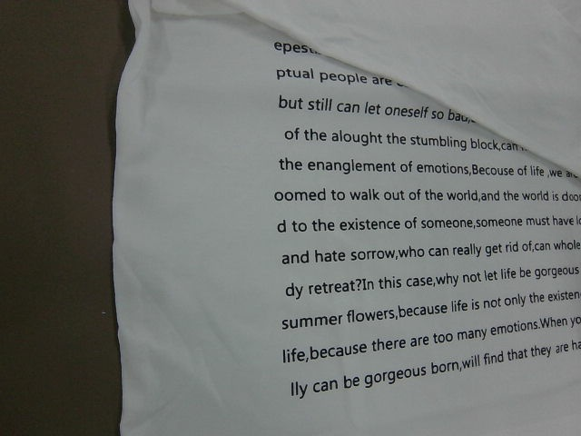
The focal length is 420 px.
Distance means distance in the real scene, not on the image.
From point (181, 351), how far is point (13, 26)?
226mm

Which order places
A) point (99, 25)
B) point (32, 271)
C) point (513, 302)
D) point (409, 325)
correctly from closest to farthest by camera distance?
point (32, 271), point (99, 25), point (409, 325), point (513, 302)

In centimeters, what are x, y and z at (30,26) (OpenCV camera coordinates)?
(-16.1, -12.0, 26.0)

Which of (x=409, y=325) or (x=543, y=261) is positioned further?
(x=543, y=261)

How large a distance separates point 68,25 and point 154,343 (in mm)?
209

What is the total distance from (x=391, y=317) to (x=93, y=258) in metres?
0.213

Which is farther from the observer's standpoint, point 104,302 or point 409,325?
point 409,325

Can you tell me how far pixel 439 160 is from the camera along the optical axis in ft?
1.148

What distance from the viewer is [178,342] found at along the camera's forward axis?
269 mm

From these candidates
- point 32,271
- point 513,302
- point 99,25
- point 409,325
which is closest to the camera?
point 32,271

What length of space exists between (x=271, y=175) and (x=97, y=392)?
0.176 m

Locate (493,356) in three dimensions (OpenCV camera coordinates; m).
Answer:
(0.167, 0.112, 0.348)

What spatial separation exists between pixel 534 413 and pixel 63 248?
38.7 cm

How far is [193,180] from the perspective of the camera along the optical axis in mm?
282

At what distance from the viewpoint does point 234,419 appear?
27.6 centimetres

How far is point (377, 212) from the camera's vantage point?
1.068 feet

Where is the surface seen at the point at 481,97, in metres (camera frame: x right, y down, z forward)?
(0.166, -0.107, 0.367)

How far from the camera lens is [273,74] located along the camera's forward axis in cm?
30.7

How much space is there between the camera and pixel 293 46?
316mm

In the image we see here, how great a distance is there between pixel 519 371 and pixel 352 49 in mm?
300

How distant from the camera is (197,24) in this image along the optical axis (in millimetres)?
291

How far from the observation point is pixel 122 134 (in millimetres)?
268

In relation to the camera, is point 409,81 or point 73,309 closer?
point 73,309
